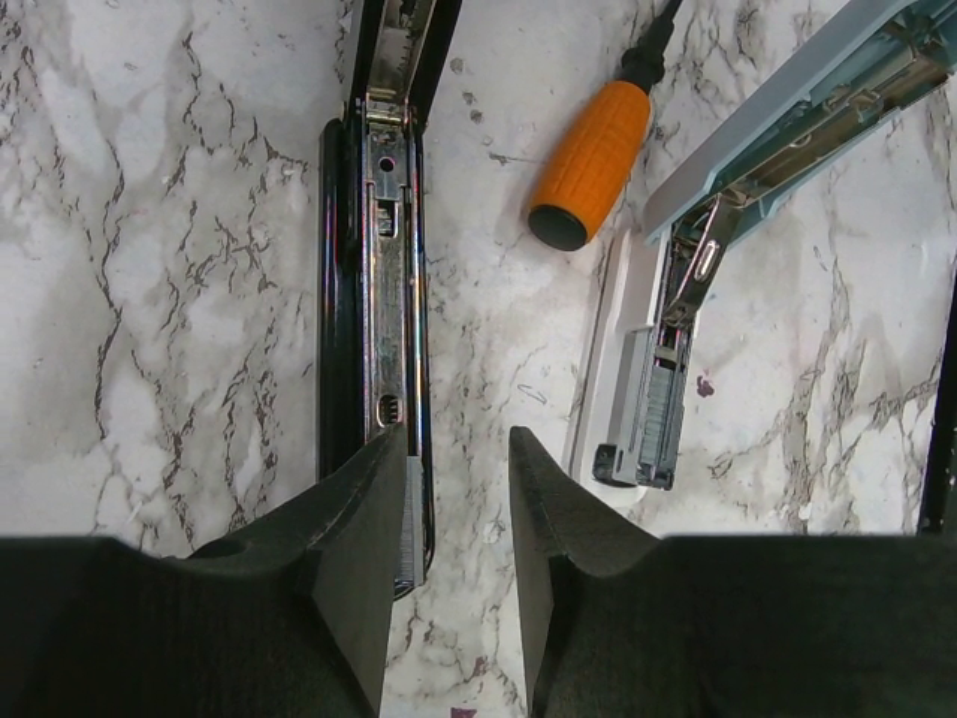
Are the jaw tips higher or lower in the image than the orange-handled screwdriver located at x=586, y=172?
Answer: In the image, the jaw tips appear lower than the orange-handled screwdriver located at x=586, y=172.
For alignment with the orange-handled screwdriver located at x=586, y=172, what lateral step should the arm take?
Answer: 4.1 centimeters right, more or less.
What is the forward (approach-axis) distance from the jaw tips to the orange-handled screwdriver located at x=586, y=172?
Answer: Roughly 9.2 centimeters ahead of the tips.
